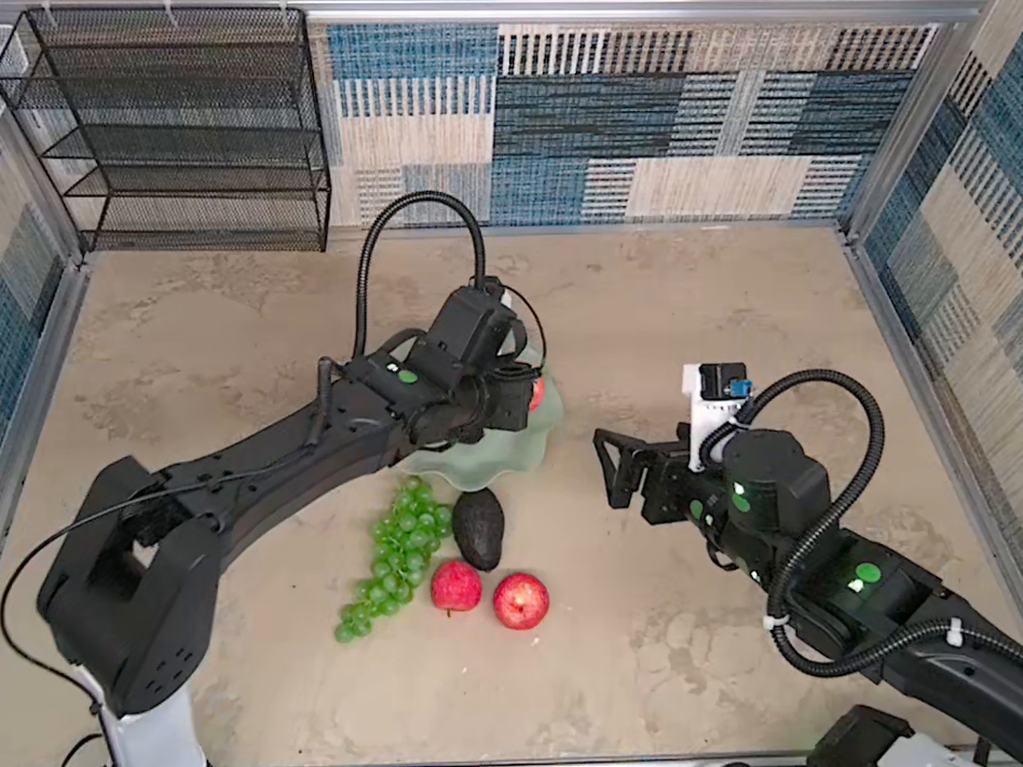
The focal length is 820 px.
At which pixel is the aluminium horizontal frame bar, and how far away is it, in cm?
(611, 0), 100.8 cm
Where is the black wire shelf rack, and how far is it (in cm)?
(162, 129), 113.0 cm
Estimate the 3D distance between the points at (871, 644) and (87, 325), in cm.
99.5
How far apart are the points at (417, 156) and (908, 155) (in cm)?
68.6
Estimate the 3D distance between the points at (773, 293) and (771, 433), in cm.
59.8
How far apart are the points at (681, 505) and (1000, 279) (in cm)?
56.9
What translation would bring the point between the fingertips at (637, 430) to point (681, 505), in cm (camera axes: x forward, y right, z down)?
-9.8, 1.4, 4.9
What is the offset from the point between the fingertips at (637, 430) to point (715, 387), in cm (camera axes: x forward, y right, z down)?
-12.0, 3.5, -5.3
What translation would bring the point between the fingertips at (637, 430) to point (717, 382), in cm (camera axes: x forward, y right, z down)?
-12.1, 3.6, -5.8
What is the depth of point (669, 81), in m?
1.09
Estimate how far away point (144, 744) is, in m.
0.56
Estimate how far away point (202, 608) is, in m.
0.48
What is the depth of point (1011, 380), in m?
0.95
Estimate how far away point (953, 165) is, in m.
1.05
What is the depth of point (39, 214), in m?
1.18
